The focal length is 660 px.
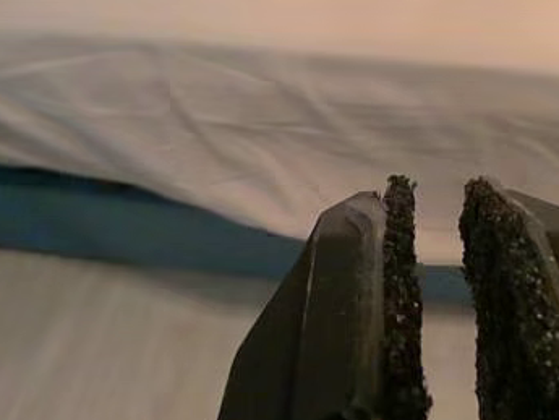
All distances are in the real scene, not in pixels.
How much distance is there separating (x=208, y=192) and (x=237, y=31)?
0.15 m

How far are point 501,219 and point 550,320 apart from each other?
2.0 cm

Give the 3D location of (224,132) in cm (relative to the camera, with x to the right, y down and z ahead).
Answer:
(-4.0, -5.9, 50.6)

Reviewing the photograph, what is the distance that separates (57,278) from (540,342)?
890mm

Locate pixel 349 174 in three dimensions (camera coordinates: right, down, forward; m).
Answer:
(0.055, -0.028, 0.508)

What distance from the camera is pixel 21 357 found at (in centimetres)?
85.9

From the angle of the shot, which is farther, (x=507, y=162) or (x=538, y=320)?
(x=507, y=162)

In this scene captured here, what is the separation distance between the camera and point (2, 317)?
0.89m

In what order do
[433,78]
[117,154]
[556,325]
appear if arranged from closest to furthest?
[556,325]
[433,78]
[117,154]

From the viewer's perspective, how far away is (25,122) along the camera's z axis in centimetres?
55.6

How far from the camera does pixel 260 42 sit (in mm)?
453

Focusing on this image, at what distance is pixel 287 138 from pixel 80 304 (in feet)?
1.60

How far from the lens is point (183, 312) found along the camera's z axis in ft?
2.78

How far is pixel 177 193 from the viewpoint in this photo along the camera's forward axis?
1.856 feet

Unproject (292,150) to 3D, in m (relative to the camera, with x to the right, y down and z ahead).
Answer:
(0.011, -0.046, 0.502)

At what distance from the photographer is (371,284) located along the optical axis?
0.237 ft

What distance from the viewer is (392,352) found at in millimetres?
65

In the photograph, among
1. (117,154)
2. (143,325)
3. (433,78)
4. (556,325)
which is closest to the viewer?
(556,325)

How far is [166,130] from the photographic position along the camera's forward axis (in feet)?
1.71

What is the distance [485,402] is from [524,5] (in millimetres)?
418

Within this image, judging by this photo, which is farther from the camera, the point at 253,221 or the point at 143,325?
the point at 143,325

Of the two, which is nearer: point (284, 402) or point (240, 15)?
point (284, 402)

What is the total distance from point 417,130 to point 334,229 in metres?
0.39
